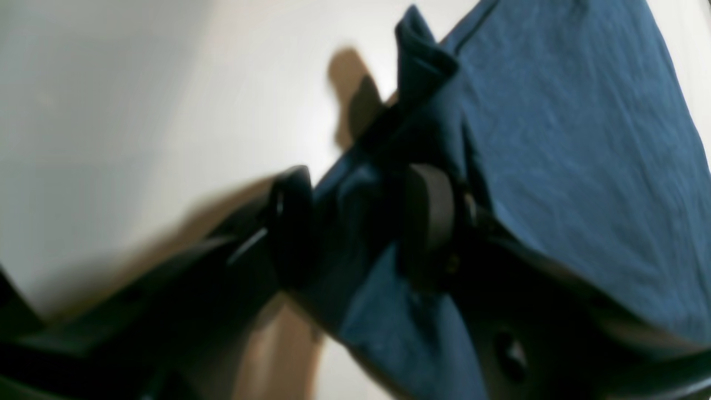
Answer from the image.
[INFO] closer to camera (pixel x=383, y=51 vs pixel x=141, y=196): Pixel x=141, y=196
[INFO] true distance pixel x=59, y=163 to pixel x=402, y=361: 14.2cm
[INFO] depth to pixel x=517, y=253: 6.8cm
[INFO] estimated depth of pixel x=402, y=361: 13.0cm
